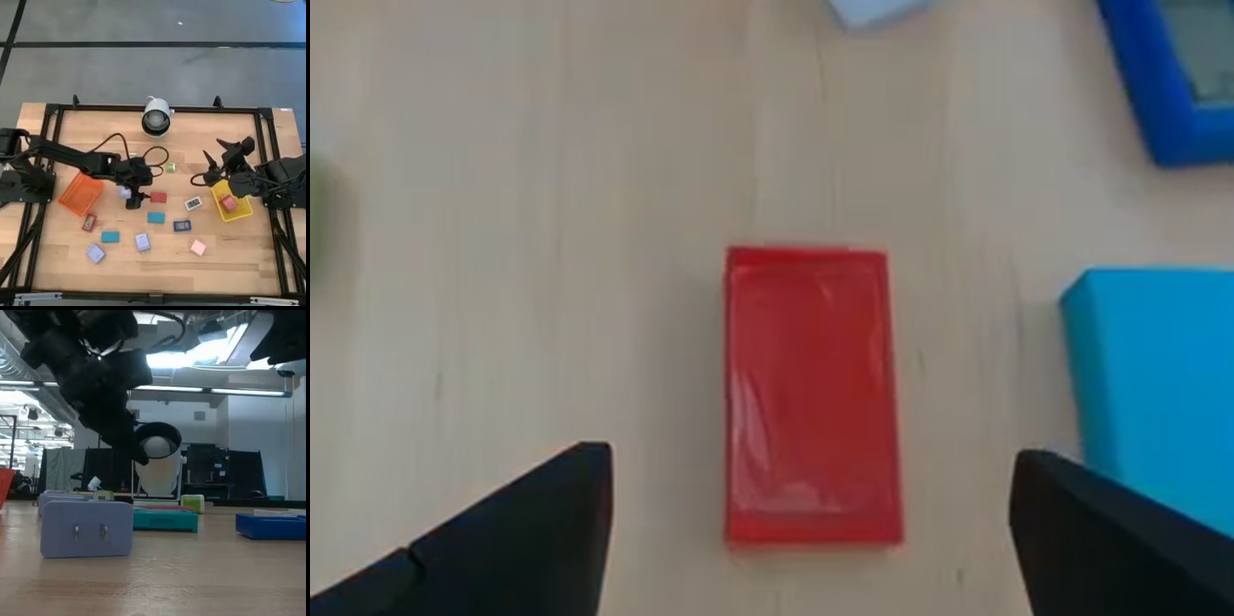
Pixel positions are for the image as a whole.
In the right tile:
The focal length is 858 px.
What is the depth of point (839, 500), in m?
0.164
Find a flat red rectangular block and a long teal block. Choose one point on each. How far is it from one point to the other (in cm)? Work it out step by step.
Flat red rectangular block: at (810, 389), depth ≈ 17.0 cm
Long teal block: at (1180, 400), depth ≈ 17.2 cm
Offset across the image ≈ 7.5 cm
Depth offset = 17.2 - 17.0 = 0.2 cm
Total distance = √(offset across the image² + depth offset²) = √(7.5² + 0.2²) = 7.5 cm
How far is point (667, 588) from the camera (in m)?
0.172
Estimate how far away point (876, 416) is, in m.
0.170
